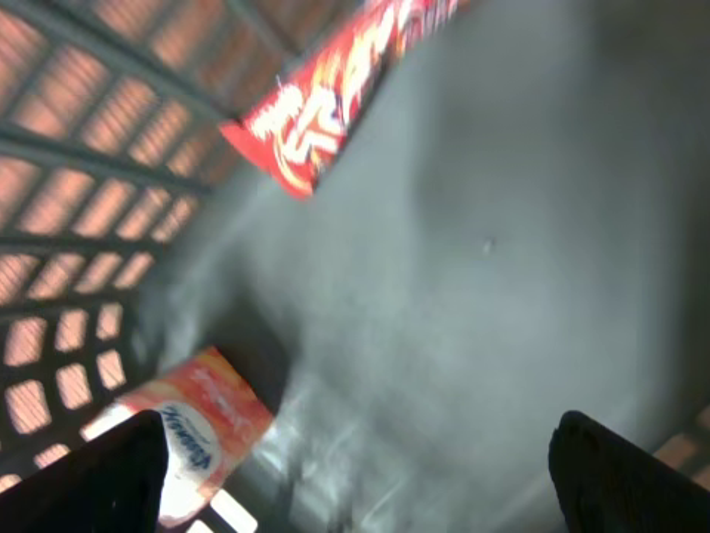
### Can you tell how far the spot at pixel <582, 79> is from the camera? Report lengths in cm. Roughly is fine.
22 centimeters

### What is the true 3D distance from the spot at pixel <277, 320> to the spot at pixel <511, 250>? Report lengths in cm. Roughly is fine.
12 centimeters

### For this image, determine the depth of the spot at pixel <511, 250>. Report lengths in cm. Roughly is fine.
23 centimeters

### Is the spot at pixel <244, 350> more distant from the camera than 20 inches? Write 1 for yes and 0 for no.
0

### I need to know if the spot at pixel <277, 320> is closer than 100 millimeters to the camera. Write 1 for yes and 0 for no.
0

